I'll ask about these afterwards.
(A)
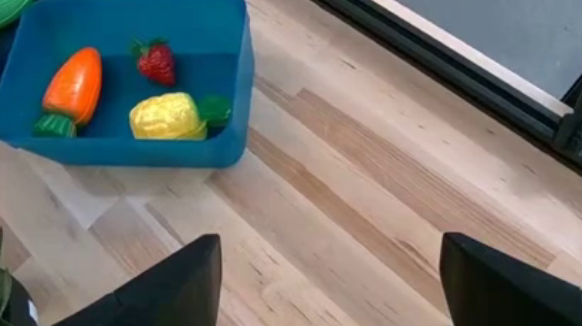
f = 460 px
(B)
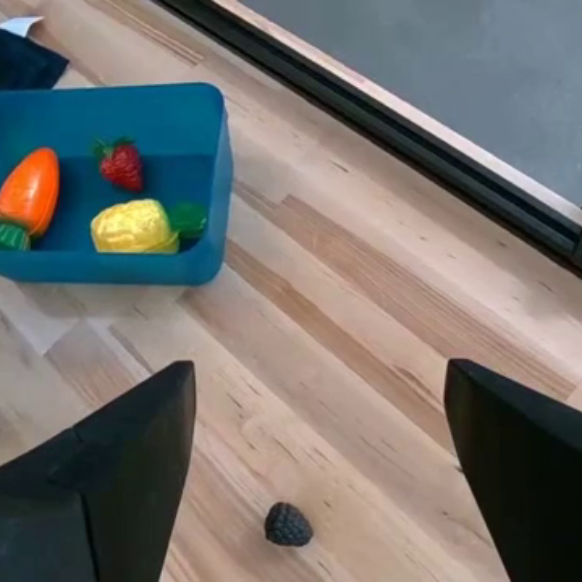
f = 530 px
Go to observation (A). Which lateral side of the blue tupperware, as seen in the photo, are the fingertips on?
right
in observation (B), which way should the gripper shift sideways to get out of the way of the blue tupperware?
right
